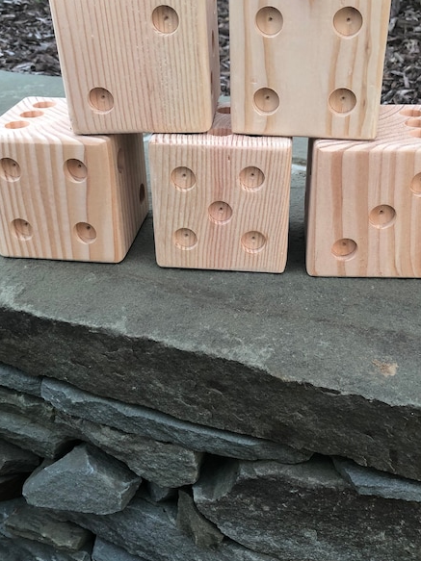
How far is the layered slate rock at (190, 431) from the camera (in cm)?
43.3
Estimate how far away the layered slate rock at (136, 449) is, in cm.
45.7
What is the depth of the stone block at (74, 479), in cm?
49.0
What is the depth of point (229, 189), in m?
0.419
